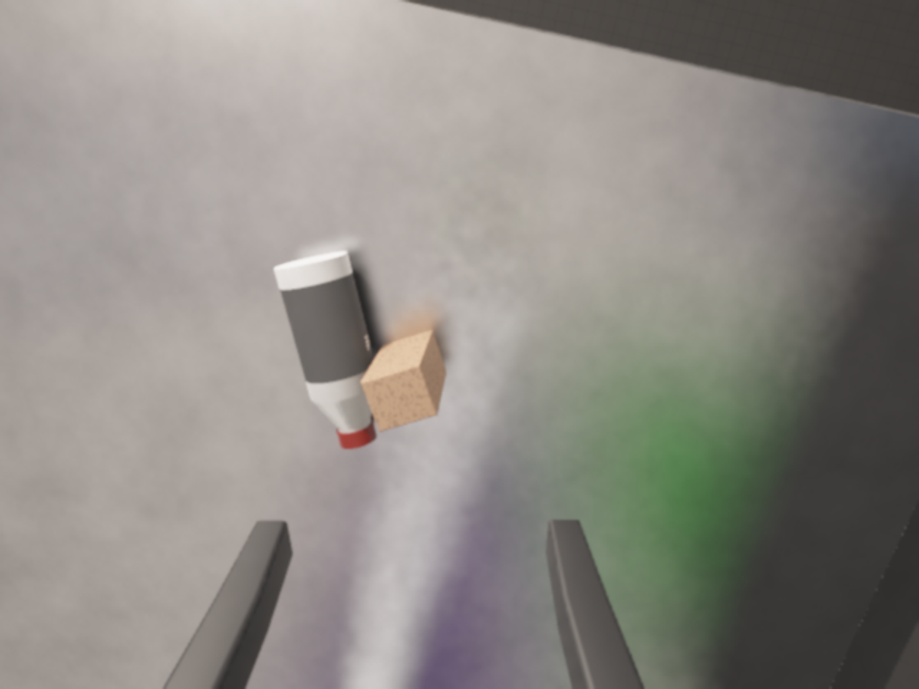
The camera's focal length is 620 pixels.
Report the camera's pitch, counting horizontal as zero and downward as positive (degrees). 74 degrees.
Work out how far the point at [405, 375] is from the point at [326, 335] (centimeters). 7.5 centimetres.
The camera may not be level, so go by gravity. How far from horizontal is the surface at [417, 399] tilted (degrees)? 0 degrees.
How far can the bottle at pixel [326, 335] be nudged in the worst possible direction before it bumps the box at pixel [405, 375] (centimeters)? 0.5 centimetres.
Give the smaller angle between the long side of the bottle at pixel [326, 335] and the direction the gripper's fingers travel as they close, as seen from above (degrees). 79 degrees.
